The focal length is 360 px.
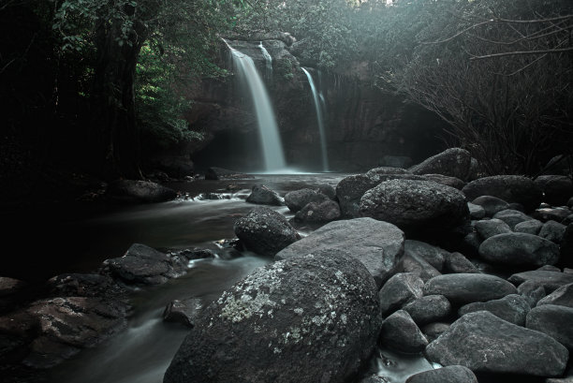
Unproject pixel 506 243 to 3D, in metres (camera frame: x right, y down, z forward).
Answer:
(2.64, 0.62, 4.34)

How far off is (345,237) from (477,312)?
1.86m

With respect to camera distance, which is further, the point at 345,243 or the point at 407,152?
the point at 407,152

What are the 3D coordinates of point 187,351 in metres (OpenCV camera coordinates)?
(-0.57, 0.92, 2.08)

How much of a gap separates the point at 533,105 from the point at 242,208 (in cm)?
757

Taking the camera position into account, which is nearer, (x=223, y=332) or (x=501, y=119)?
(x=223, y=332)

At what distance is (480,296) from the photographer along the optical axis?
10.1 ft

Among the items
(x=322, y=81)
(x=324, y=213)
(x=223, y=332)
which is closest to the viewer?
(x=223, y=332)

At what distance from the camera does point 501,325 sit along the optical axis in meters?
2.43

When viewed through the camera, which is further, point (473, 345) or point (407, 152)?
point (407, 152)

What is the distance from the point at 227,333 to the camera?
206 centimetres

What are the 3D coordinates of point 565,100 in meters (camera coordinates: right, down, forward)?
(6.89, -2.25, 8.94)

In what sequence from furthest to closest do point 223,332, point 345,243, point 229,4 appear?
point 229,4 → point 345,243 → point 223,332

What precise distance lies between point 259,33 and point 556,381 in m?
23.5

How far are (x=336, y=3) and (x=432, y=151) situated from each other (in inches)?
482

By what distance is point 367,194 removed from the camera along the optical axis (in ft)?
17.3

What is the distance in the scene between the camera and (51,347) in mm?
2707

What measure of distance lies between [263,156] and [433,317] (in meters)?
20.5

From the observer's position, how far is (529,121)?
904cm

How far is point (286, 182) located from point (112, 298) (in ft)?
40.8

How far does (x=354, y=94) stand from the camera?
23.5 meters

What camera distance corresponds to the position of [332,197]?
809 centimetres

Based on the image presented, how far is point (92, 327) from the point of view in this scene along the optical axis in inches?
121
